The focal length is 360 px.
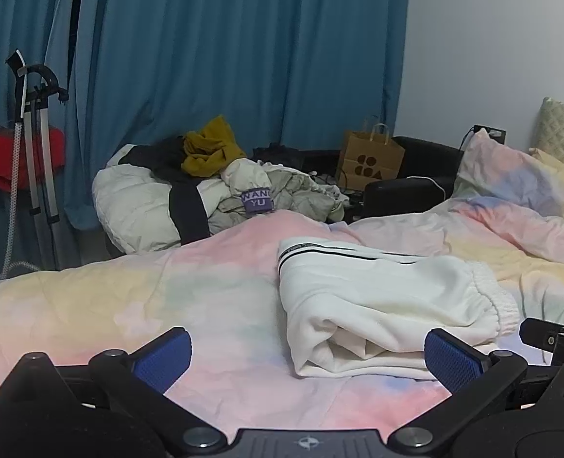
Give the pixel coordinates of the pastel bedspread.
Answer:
[111, 304]

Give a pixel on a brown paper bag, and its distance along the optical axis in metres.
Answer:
(371, 161), 1.840 metres

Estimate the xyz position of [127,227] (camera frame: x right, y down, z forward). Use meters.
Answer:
(-0.484, -0.010, 1.074)

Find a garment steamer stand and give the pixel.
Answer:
(30, 159)

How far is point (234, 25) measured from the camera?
1.543 metres

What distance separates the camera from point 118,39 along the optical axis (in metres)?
1.320

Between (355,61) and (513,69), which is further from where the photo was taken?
(355,61)

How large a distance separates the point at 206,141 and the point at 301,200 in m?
0.432

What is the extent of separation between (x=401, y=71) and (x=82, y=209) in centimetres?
192.8

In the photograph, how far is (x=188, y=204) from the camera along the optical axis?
1.190 metres

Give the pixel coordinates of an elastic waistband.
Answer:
(493,296)

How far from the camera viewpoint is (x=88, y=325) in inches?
18.54

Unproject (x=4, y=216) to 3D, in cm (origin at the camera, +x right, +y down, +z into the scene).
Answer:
(-120.2, -7.3, 124.6)

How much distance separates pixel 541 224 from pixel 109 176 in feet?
4.784

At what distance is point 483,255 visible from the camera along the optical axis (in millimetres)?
745

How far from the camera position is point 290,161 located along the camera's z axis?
60.96 inches

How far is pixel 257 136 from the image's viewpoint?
1.819 m

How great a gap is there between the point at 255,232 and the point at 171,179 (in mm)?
686

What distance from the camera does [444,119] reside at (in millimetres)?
1843

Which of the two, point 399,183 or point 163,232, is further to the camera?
point 399,183

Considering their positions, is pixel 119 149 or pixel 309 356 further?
pixel 119 149
